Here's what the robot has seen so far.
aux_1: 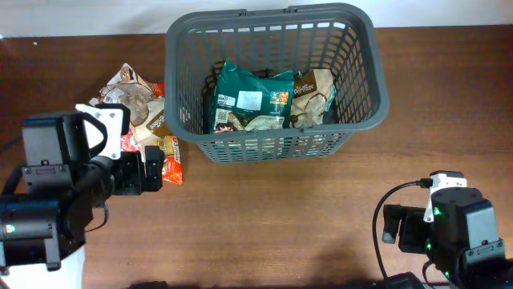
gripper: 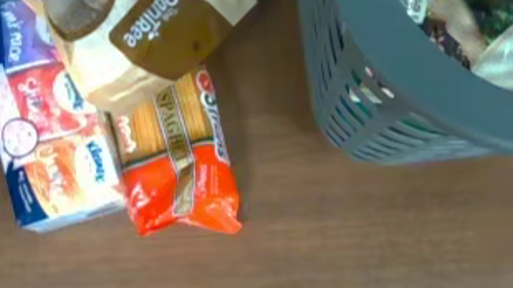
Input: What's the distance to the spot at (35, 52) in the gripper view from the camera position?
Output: 15.2 inches
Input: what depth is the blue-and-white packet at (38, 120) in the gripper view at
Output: 14.7 inches
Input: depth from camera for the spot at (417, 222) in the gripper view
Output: 17.0 inches
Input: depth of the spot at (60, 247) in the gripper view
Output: 16.1 inches
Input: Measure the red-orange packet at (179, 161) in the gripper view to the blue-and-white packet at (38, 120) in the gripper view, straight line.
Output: 3.9 inches
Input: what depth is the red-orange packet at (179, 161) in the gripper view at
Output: 15.2 inches
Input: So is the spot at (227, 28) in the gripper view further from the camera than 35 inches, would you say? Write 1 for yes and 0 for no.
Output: 0
